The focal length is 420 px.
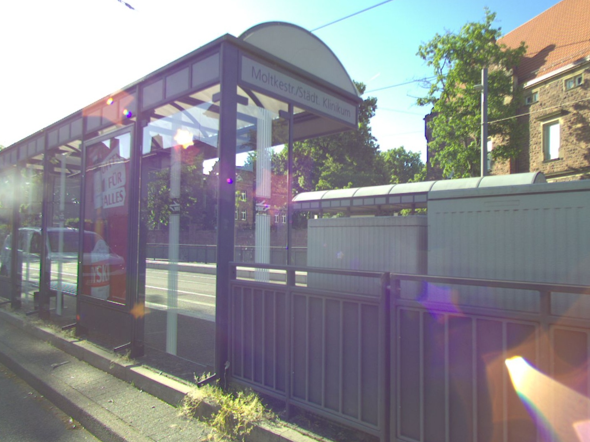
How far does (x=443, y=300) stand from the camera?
1081cm

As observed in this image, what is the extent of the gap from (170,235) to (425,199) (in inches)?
392

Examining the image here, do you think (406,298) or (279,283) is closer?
(406,298)

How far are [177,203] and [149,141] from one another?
0.95m

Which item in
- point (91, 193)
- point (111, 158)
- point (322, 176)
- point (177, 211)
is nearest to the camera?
point (177, 211)

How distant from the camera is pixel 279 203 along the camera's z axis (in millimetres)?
36357

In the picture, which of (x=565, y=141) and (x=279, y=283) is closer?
(x=279, y=283)

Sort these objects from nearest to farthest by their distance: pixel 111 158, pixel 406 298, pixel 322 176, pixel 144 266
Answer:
pixel 144 266 → pixel 111 158 → pixel 406 298 → pixel 322 176

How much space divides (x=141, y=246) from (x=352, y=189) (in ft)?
36.1

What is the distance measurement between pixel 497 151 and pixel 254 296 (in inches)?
865

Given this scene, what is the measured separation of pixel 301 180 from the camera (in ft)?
141

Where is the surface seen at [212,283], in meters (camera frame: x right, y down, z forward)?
(-2.93, 2.17, 14.75)

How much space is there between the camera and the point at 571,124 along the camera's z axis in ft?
86.3

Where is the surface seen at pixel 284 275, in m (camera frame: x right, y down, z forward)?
(-0.37, 1.96, 15.25)

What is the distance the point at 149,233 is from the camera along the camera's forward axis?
168 inches

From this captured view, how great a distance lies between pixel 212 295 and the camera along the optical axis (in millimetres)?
11293

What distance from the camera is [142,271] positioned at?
162 inches

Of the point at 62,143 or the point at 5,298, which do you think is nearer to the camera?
the point at 62,143

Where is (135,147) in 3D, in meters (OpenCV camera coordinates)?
(-1.54, -0.69, 4.05)

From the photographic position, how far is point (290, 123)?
12.0ft

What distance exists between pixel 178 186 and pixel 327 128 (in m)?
1.99

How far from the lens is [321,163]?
4452cm

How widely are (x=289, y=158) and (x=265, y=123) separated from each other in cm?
37
